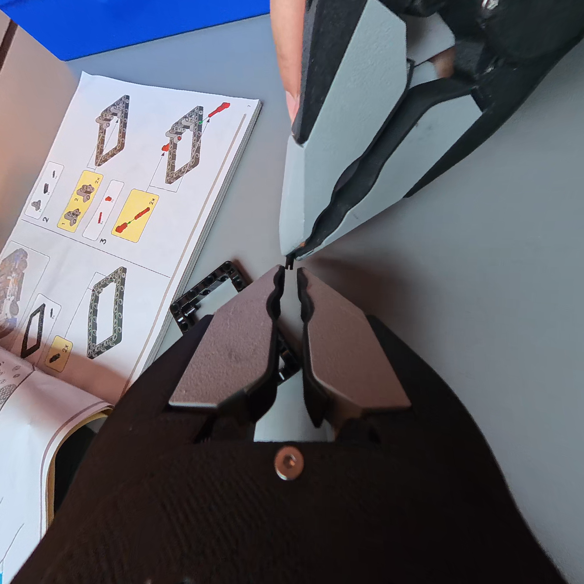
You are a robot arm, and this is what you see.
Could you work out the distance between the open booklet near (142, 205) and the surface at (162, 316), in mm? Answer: 96
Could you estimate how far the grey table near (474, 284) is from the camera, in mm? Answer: 139
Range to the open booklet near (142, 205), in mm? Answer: 199
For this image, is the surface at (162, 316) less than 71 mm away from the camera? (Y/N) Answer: N
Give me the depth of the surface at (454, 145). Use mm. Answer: 104
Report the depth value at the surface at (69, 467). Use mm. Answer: 173
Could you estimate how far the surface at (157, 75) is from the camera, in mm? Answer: 228
